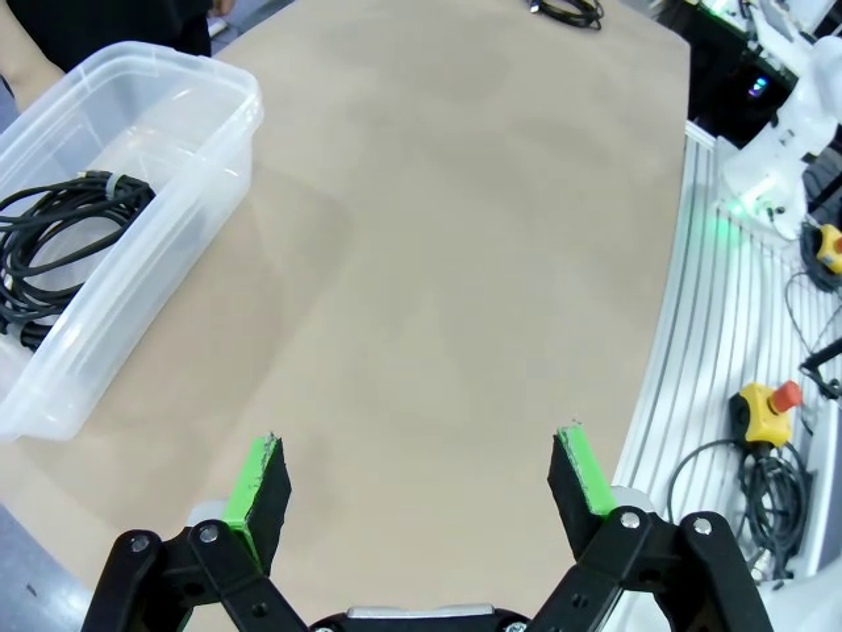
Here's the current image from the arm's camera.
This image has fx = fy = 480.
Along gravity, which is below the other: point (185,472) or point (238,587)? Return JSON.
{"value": "point (185,472)"}
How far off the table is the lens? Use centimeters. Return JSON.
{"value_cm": 34.9}
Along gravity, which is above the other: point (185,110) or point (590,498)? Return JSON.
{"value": "point (590,498)"}
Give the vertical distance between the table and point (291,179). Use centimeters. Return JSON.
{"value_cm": 0.0}
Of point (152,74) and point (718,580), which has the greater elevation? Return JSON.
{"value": "point (718,580)"}
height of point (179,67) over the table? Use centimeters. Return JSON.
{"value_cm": 10.5}
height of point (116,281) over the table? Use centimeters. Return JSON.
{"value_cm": 10.1}
